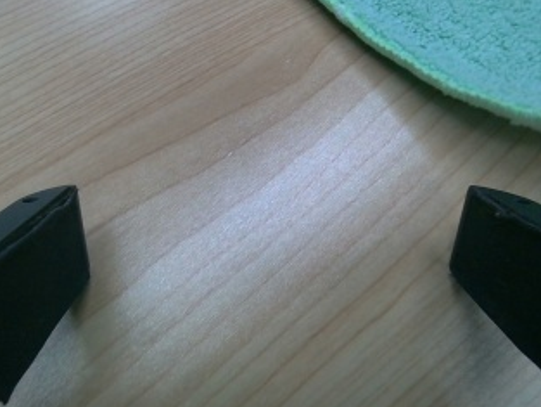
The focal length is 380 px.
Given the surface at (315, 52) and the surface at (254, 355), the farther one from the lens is the surface at (315, 52).
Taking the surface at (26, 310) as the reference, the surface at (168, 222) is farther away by 1.5 in.
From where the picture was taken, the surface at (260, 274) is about 3.9 in away.
